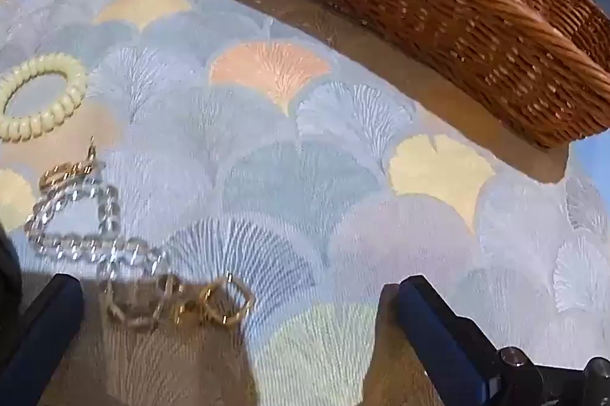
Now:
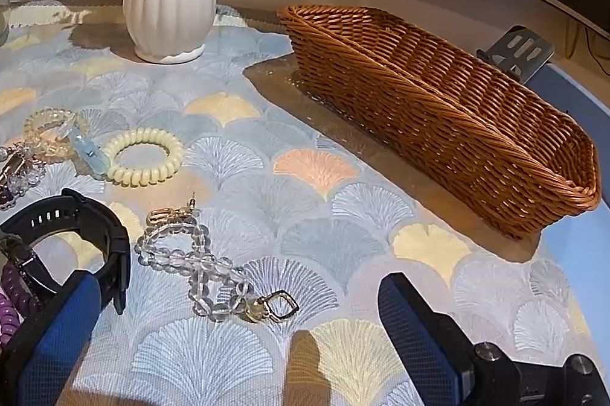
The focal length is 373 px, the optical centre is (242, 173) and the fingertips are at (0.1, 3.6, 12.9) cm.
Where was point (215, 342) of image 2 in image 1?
[139, 368]
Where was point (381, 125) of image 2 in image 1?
[355, 1]
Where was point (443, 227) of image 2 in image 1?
[454, 137]
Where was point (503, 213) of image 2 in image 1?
[531, 117]
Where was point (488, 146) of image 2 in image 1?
[513, 27]
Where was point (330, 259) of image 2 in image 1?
[299, 210]
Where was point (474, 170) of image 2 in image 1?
[491, 58]
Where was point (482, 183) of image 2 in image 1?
[502, 75]
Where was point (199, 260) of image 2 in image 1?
[102, 246]
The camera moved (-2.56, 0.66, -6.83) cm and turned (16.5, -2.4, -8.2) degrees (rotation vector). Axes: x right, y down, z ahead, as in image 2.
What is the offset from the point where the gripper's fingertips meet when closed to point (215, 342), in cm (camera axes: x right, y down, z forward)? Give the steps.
In image 1: (139, 368)
Lens distortion: noticeable, but triangulation still works here
Without the rotation = (139, 368) rotated by (-16.5, 2.4, 8.2) degrees = (94, 508)
Parallax in y = 508 - 342 = 166 px
Pixels from centre = 508 - 173 = 335 px
Depth = (focal length * move down - pixels from centre * move ahead) / parallax = (373 * 0.66 - 335 * (-6.83)) / 166 = (246.18 - (-2288.05)) / 166 = 2534.23 / 166 = 15.3 cm
Right of the camera: about -1.2 cm
Down from the camera: about 7.6 cm
Offset = (right, down, depth) - fingertips = (-1.2, 7.6, 15.3) - (0.1, 3.6, 12.9) = (-1.3, 4.0, 2.4) cm
Would closing now pinch that exact spot? no
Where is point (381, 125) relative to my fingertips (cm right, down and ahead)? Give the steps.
In image 1: (355, 1)
Lens distortion: too large to triangulate
Depth by eye: about 26.8 cm
Right of the camera: about 10.6 cm
Down from the camera: about -3.6 cm
Offset = (right, down, depth) - fingertips = (10.6, -3.6, 26.8) - (0.1, 3.6, 12.9) = (10.5, -7.2, 13.9) cm
Would closing now pinch that exact spot? no
